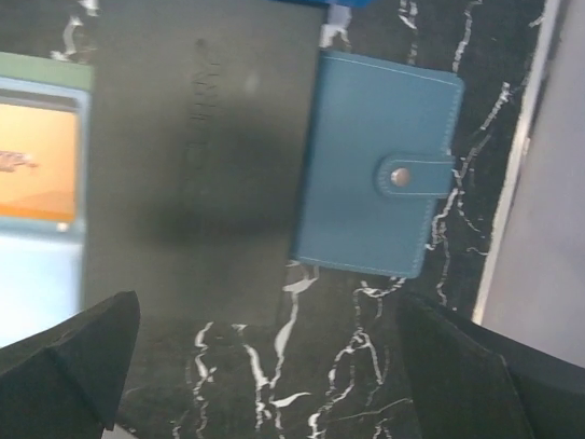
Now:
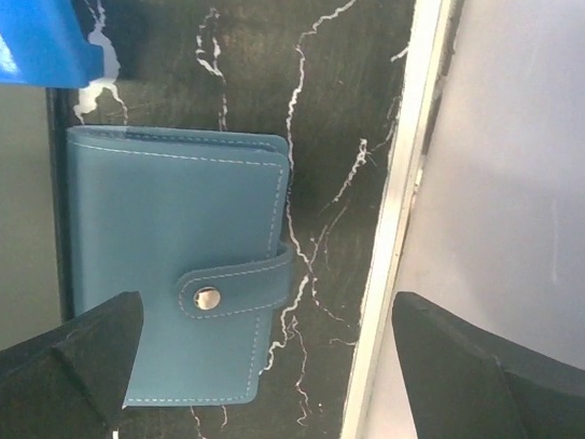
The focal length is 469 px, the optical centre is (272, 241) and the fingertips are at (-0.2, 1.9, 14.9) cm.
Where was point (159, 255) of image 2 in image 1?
[369, 141]
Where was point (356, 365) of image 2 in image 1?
[484, 273]
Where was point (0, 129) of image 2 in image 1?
[291, 40]
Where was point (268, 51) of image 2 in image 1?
[448, 13]
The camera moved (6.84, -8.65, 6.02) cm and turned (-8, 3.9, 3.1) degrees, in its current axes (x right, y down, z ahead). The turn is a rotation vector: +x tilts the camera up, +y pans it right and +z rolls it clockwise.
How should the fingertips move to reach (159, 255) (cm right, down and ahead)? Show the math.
Match in image 1: (369, 141)
Lens distortion: small
Without the rotation = (369, 141) rotated by (8, -3.9, -3.1) degrees = (332, 67)
Parallax in y = 67 − 255 = -188 px
Pixels from centre = 67 − 241 = -174 px
Depth = (focal length × move down − pixels from centre × move ahead) ÷ parallax = (469 × (-8.65) − (-174) × 6.02) ÷ (-188) = (-4056.85 − (-1047.48)) ÷ (-188) = -3009.37 ÷ (-188) = 16.0 cm
Right of the camera = (x − centre x) × depth ÷ focal length = (159 − 272) × 16.0 ÷ 469 = -3.9 cm
Down from the camera = (y − centre y) × depth ÷ focal length = (255 − 241) × 16.0 ÷ 469 = 0.5 cm
From the fingertips = (right, down, depth) − fingertips = (-3.9, 0.5, 16.0) − (-0.2, 1.9, 14.9) = (-3.7, -1.4, 1.1) cm
Would the fingertips close on that exact spot? no
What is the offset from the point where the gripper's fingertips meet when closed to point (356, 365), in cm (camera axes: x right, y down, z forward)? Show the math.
Match in image 1: (484, 273)
Lens distortion: small
Without the rotation = (484, 273) rotated by (8, -3.9, -3.1) degrees = (447, 197)
Parallax in y = 197 − 365 = -168 px
Pixels from centre = 197 − 241 = -44 px
Depth = (focal length × move down − pixels from centre × move ahead) ÷ parallax = (469 × (-8.65) − (-44) × 6.02) ÷ (-168) = (-4056.85 − (-264.88)) ÷ (-168) = -3791.97 ÷ (-168) = 22.6 cm
Right of the camera = (x − centre x) × depth ÷ focal length = (356 − 272) × 22.6 ÷ 469 = 4.0 cm
Down from the camera = (y − centre y) × depth ÷ focal length = (365 − 241) × 22.6 ÷ 469 = 6.0 cm
From the fingertips = (right, down, depth) − fingertips = (4.0, 6.0, 22.6) − (-0.2, 1.9, 14.9) = (4.2, 4.1, 7.7) cm
Would the fingertips close on that exact spot? no
